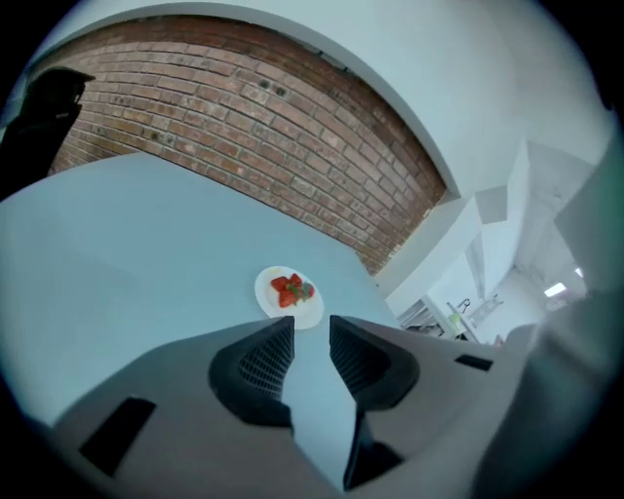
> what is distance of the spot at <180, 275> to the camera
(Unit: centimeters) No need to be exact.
18
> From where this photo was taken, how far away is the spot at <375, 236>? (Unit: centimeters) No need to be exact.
85
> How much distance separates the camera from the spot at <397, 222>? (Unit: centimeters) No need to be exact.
82
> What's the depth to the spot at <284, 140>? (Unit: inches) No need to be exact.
20
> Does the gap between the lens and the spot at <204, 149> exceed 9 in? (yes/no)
yes
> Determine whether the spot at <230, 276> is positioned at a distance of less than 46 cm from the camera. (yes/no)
yes
